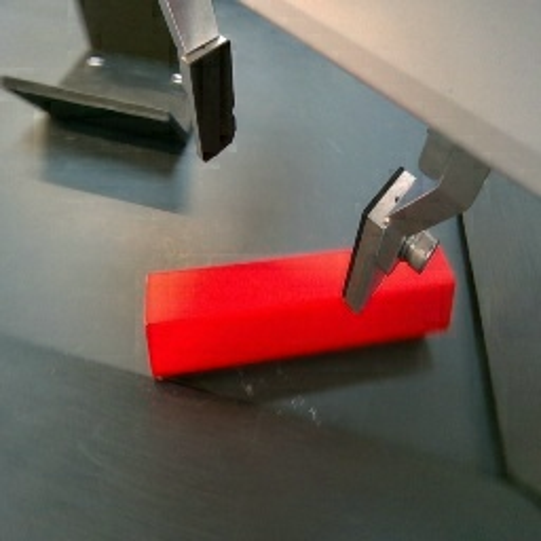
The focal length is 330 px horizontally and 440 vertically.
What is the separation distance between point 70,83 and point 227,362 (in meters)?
0.24

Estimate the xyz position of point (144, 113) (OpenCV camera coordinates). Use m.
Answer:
(-0.078, -0.077, 0.214)

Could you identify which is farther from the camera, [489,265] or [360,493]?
[489,265]

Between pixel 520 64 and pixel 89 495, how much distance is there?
129 mm

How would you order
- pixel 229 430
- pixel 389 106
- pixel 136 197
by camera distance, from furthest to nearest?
pixel 389 106
pixel 136 197
pixel 229 430

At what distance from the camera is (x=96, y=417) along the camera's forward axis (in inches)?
4.96

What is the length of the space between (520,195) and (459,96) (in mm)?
186

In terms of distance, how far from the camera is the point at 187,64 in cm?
14.1

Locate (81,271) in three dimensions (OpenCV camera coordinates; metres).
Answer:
(-0.111, 0.001, 0.198)

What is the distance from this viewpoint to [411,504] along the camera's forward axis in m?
0.12

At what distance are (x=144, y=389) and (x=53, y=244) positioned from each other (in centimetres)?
11.2

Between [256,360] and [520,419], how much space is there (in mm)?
127

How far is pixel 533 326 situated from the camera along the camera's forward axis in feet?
0.55

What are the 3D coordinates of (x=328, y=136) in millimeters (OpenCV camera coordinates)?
(53, -83, 272)

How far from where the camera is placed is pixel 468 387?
0.18 m

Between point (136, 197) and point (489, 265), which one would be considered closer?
point (489, 265)

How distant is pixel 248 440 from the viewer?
5.20 inches

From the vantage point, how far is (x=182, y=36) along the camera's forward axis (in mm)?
139

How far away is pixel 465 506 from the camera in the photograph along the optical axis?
129 millimetres

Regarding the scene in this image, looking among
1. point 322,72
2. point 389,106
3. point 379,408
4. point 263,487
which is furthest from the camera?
point 322,72

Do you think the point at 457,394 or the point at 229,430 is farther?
the point at 457,394

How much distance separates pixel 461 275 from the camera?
0.21 m

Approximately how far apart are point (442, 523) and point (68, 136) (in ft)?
0.97
